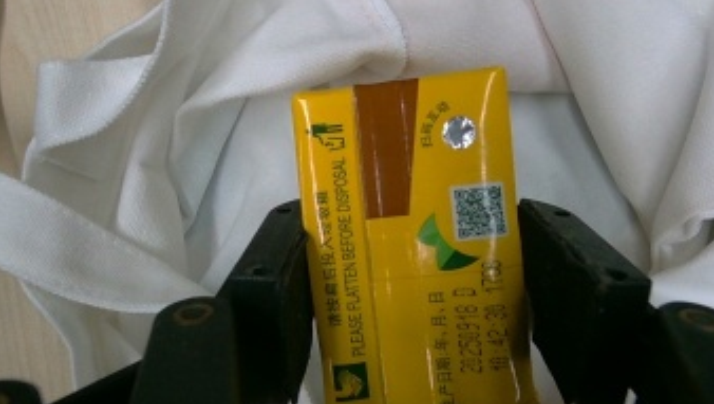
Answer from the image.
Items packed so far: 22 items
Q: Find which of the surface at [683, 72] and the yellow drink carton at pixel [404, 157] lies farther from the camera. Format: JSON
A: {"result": "surface at [683, 72]"}
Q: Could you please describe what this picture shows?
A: A black gripper holds a yellow carton with printed text and a QR code above a piece of white fabric.
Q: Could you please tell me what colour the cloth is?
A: The cloth is white.
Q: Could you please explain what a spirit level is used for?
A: A spirit level is used to check whether a surface is perfectly horizontal or vertical.
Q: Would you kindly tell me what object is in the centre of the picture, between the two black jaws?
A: A drink carton.
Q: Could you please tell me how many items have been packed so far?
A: 22 items
